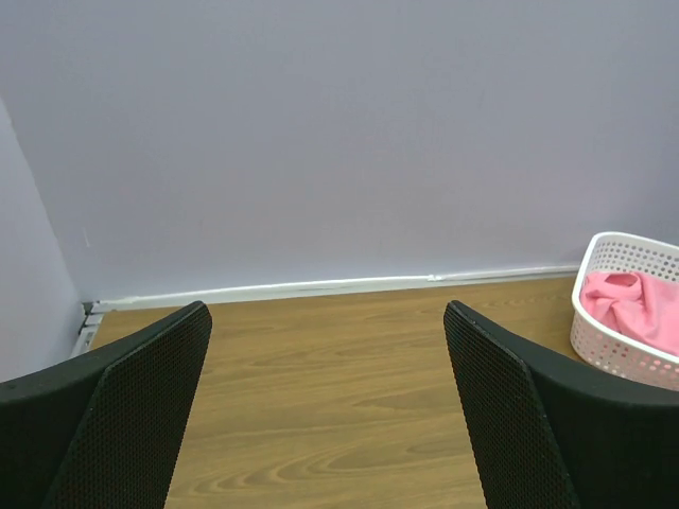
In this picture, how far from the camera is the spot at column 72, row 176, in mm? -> 584 millimetres.
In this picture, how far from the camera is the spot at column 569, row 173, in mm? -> 735 millimetres.
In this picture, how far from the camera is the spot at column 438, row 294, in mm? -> 745 millimetres.
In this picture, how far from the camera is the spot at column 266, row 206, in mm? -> 664 millimetres.
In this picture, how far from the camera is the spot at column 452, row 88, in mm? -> 612 millimetres.
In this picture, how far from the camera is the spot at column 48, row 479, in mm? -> 70 millimetres.
